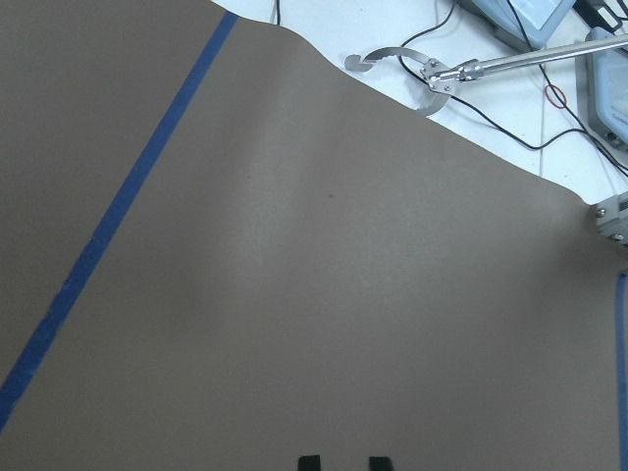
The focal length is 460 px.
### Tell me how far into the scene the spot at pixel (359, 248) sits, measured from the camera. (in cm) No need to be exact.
~32 centimetres

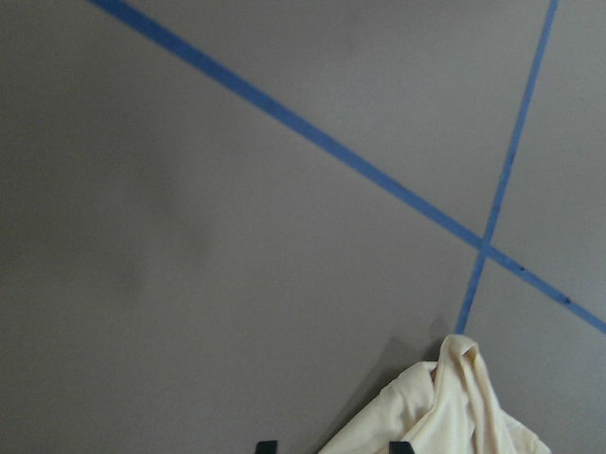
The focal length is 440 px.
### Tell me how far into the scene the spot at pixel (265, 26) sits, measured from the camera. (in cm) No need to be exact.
~25 centimetres

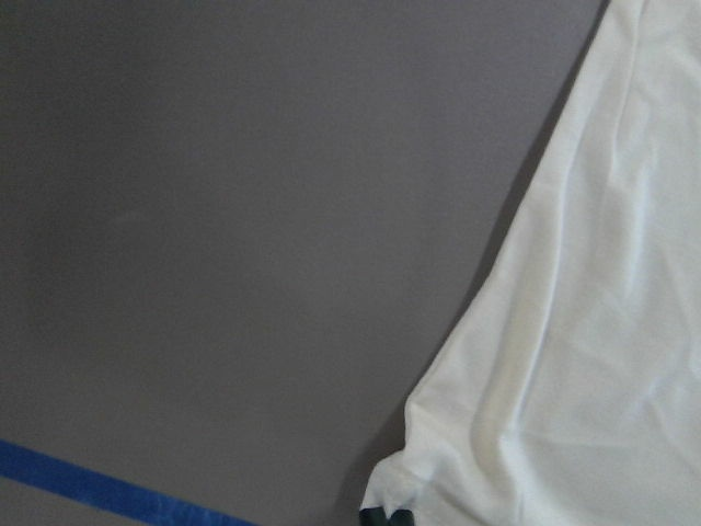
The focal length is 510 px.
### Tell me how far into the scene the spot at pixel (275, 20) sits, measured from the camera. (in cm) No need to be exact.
~19 centimetres

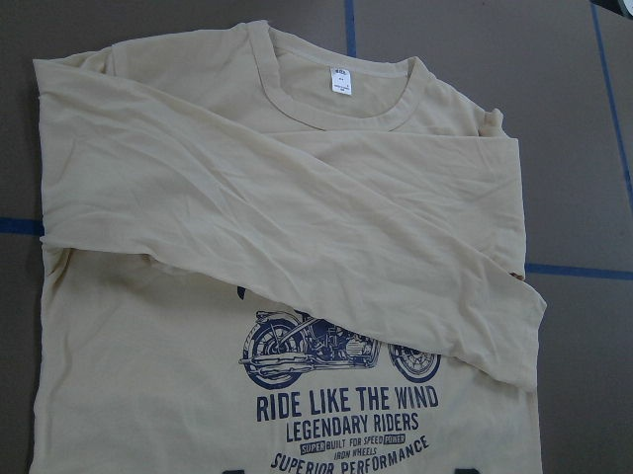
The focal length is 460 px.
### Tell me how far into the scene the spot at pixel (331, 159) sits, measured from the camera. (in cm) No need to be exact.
~40 centimetres

